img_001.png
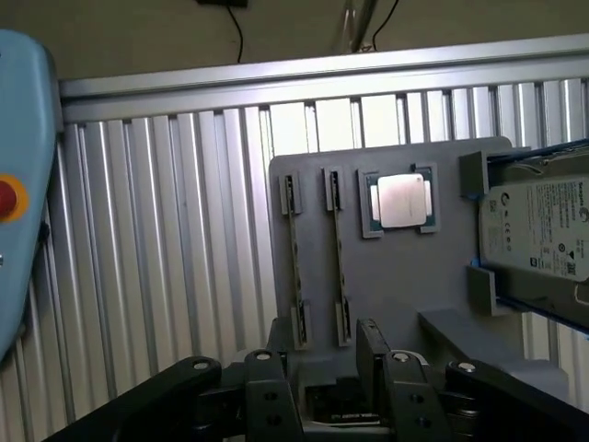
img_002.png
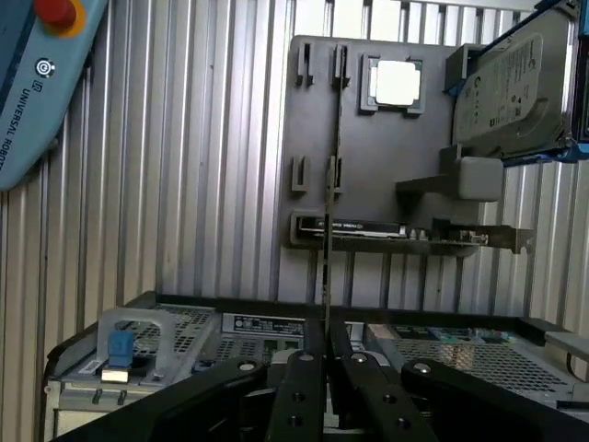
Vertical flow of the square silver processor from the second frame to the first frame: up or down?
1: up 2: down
2
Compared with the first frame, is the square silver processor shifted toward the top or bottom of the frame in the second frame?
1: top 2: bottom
1
